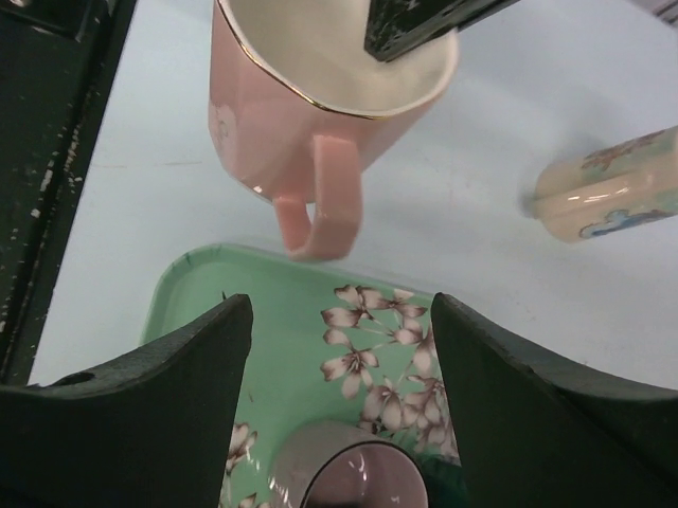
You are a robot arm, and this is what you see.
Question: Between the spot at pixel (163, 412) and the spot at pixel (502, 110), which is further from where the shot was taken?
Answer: the spot at pixel (502, 110)

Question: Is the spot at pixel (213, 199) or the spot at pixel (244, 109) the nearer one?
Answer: the spot at pixel (244, 109)

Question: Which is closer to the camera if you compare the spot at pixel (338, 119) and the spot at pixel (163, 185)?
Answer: the spot at pixel (338, 119)

